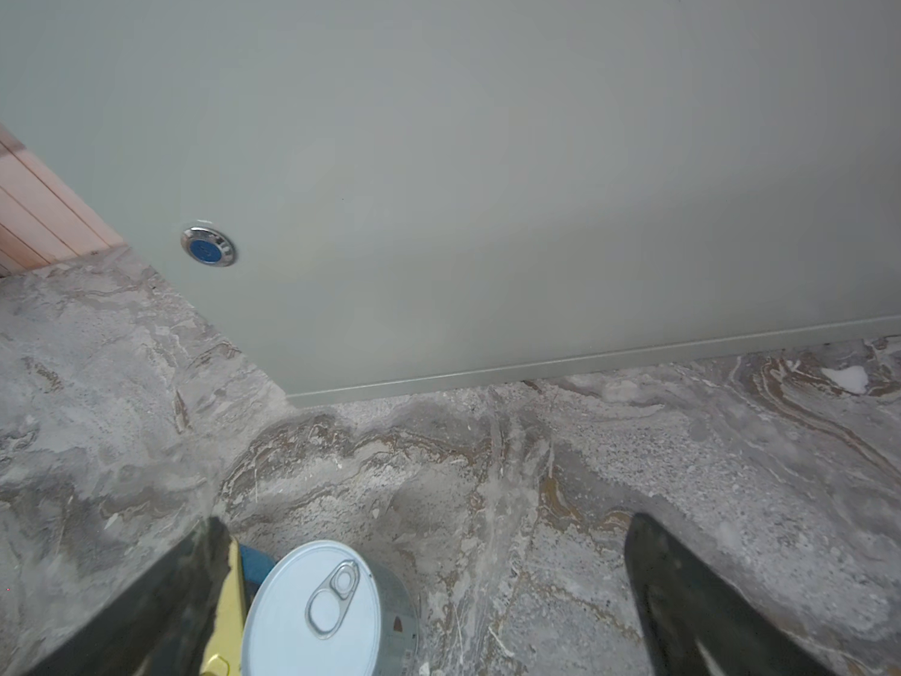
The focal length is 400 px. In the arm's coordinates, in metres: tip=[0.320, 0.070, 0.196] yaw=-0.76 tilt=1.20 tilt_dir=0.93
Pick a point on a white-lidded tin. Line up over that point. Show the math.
White-lidded tin: at (332, 622)
Going straight down, the gripper lands at: (515, 621)
Offset right in the image ≈ -0.083 m
Offset up in the image ≈ -0.003 m
Image right, in the arm's axes = (cos(yaw), sin(yaw)) = (cos(-0.76), sin(-0.76)) = (0.725, -0.689)
Image up, in the arm's axes = (-sin(yaw), cos(yaw)) = (0.689, 0.725)
Move = offset right × image right + offset up × image up = -0.083 × (0.725, -0.689) + (-0.003) × (0.689, 0.725) = (-0.062, 0.055) m
New position = tip + move = (0.320, 0.070) + (-0.062, 0.055) = (0.258, 0.125) m
Distance to move = √((-0.062)² + 0.055²) = 0.083 m
Already lined up (within 0.02 m)? 0.083 ≥ 0.02, so no
